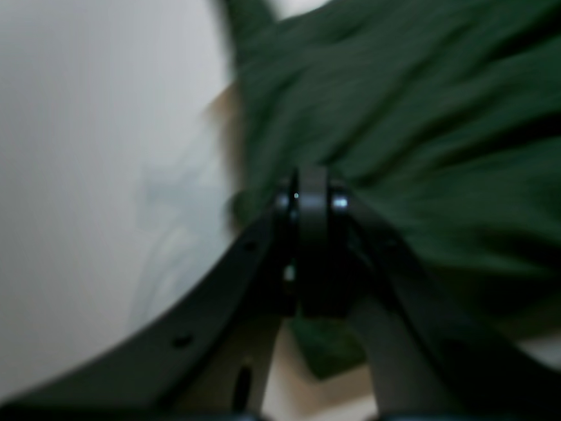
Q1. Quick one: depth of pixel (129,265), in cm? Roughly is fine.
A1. Around 26 centimeters.

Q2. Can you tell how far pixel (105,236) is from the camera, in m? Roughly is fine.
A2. It's about 0.27 meters away.

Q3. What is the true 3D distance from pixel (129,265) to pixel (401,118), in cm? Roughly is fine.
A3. Around 21 centimeters.

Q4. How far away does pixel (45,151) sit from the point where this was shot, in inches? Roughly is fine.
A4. Somewhere near 12 inches.

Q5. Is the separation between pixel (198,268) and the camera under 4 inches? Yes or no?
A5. no

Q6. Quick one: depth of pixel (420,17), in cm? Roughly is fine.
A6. 23 centimeters.

